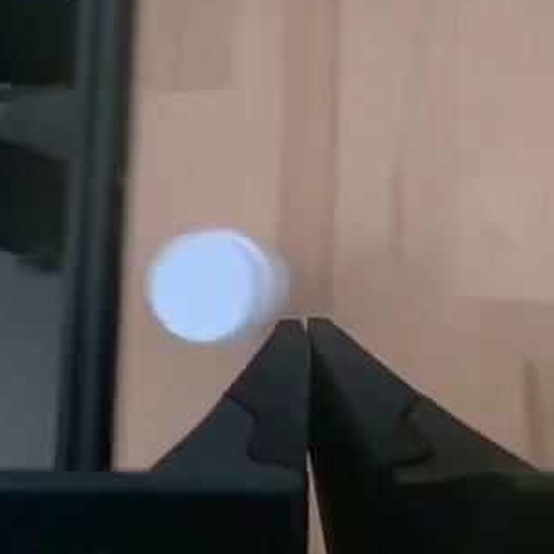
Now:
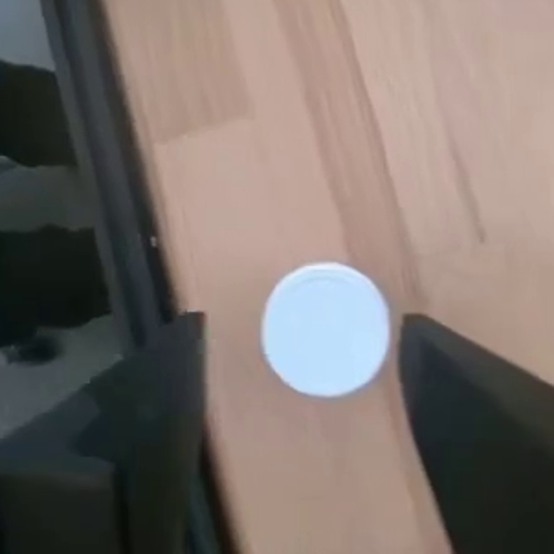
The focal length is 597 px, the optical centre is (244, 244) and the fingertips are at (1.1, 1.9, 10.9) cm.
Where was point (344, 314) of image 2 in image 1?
[228, 274]
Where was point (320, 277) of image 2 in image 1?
[230, 241]
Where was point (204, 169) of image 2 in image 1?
[178, 125]
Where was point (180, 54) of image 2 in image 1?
[189, 18]
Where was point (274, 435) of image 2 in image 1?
[175, 372]
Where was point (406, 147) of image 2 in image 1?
[356, 157]
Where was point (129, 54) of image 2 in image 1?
[147, 5]
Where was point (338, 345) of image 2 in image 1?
[207, 301]
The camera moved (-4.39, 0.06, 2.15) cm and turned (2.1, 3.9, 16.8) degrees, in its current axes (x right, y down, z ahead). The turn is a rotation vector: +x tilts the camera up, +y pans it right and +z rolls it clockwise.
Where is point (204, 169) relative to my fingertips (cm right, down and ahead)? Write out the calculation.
Same point in image 1: (178, 125)
Lens distortion: small
Without the rotation = (178, 125) rotated by (-2.1, -3.9, -16.8) degrees = (109, 176)
Parallax in x = 109 - 204 = -95 px
Pixels from centre = 109 - 244 = -135 px
Depth = (focal length * move right - pixels from centre * move ahead) / parallax = (597 * (-4.39) - (-135) * 2.15) / (-95) = (-2620.83 - (-290.25)) / (-95) = -2330.58 / (-95) = 24.5 cm
Right of the camera = (x - centre x) * depth / focal length = (204 - 244) * 24.5 / 597 = -1.6 cm
Down from the camera = (y - centre y) * depth / focal length = (169 - 244) * 24.5 / 597 = -3.1 cm
Offset = (right, down, depth) - fingertips = (-1.6, -3.1, 24.5) - (1.1, 1.9, 10.9) = (-2.7, -5.0, 13.6) cm
Is that point where the fingertips would close? no
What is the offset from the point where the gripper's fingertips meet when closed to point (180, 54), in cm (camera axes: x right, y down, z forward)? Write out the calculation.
Same point in image 1: (189, 18)
Lens distortion: small
Without the rotation = (189, 18) rotated by (-2.1, -3.9, -16.8) degrees = (89, 71)
Parallax in x = 89 - 180 = -91 px
Pixels from centre = 89 - 244 = -155 px
Depth = (focal length * move right - pixels from centre * move ahead) / parallax = (597 * (-4.39) - (-155) * 2.15) / (-91) = (-2620.83 - (-333.25)) / (-91) = -2287.58 / (-91) = 25.1 cm
Right of the camera = (x - centre x) * depth / focal length = (180 - 244) * 25.1 / 597 = -2.7 cm
Down from the camera = (y - centre y) * depth / focal length = (54 - 244) * 25.1 / 597 = -8.0 cm
Offset = (right, down, depth) - fingertips = (-2.7, -8.0, 25.1) - (1.1, 1.9, 10.9) = (-3.8, -9.9, 14.2) cm
Is that point where the fingertips would close? no
